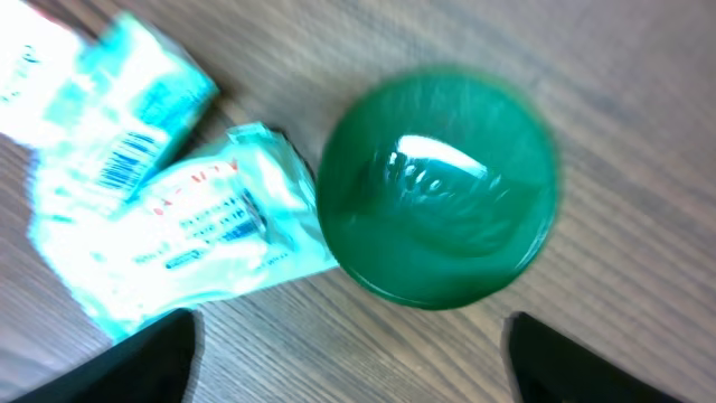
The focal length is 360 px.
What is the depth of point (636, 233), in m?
0.18
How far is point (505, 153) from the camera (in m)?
0.09
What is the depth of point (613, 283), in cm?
18.9
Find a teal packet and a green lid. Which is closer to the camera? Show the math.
Teal packet: at (125, 110), depth: about 13.4 cm
Green lid: at (439, 180), depth: about 9.3 cm
Comparison: 9.3 < 13.4
Closer: green lid
